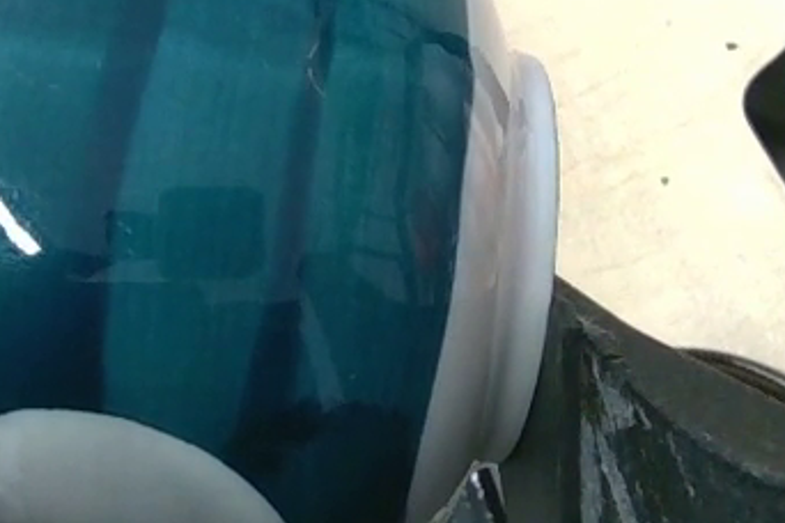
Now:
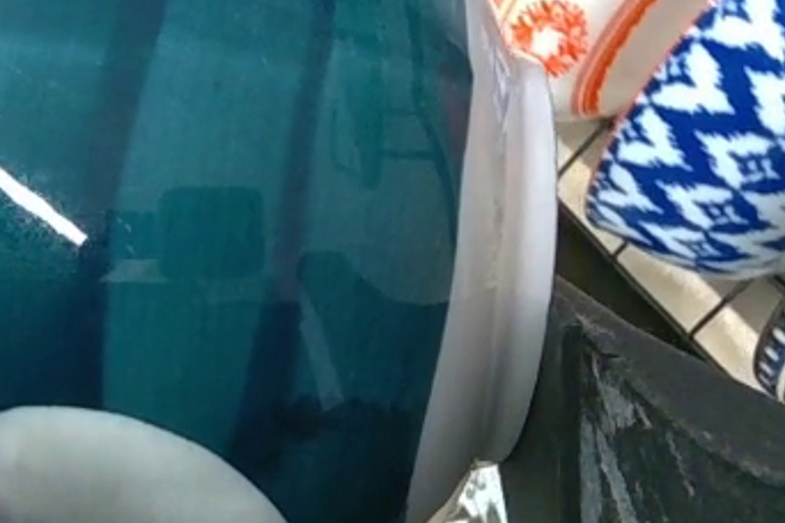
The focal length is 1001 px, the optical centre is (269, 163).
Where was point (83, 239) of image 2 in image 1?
moved
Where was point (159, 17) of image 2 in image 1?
moved
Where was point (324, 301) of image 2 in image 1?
moved
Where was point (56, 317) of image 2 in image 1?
moved
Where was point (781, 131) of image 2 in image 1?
out of view
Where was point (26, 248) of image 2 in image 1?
moved
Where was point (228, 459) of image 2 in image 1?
moved
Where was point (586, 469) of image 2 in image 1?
on the gripper
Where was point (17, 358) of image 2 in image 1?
on the gripper
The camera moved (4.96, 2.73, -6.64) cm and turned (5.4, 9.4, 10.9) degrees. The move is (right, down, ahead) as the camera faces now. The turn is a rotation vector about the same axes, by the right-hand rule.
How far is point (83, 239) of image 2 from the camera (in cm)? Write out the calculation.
In image 1: it moved, so can't triangulate
Depth ≈ 8.6 cm
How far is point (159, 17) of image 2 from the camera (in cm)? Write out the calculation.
In image 1: it moved, so can't triangulate
Depth ≈ 9.1 cm
